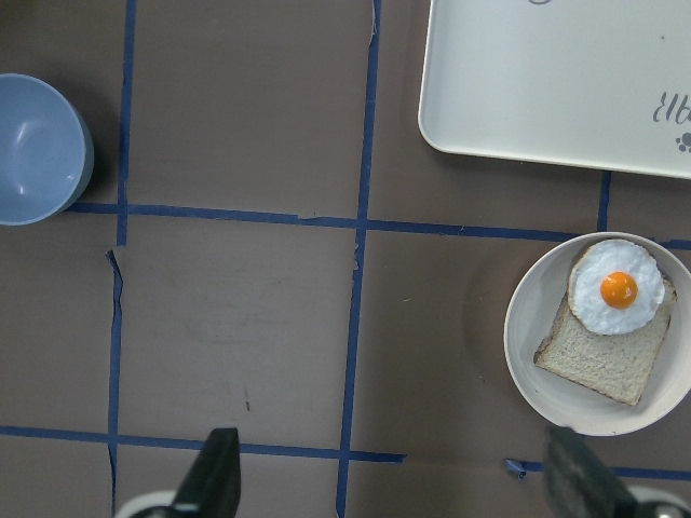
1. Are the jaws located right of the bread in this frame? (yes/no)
no
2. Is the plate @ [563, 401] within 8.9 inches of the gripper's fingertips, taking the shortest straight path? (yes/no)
no
